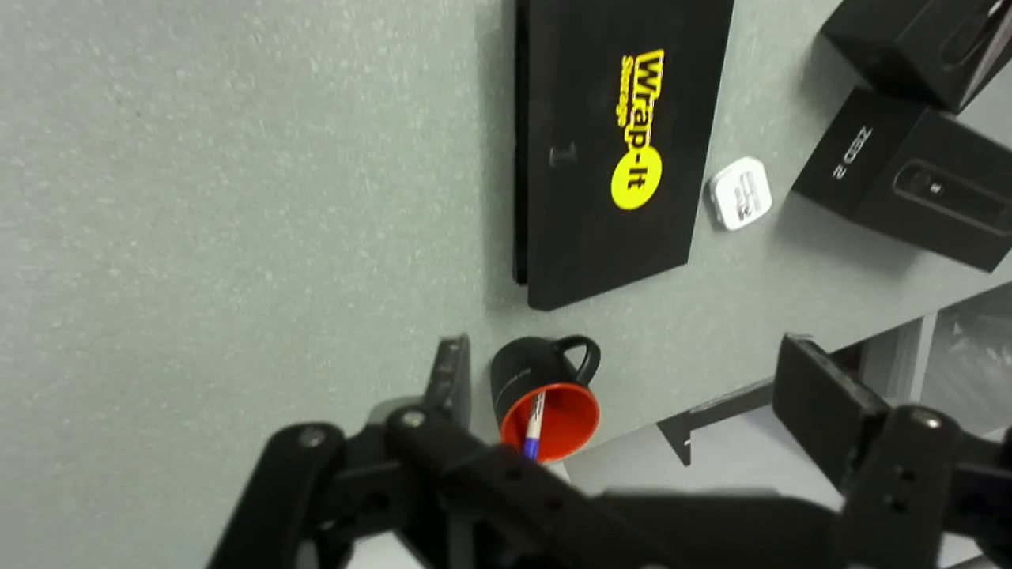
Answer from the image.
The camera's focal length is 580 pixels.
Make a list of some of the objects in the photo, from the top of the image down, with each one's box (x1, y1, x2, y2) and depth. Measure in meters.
black ZED 2 box: [515, 0, 733, 310], 0.401 m
black camera box: [822, 0, 1012, 112], 0.406 m
black ZED 2 box: [792, 89, 1012, 271], 0.469 m
small white box: [709, 157, 772, 231], 0.517 m
black mug: [490, 336, 601, 462], 0.507 m

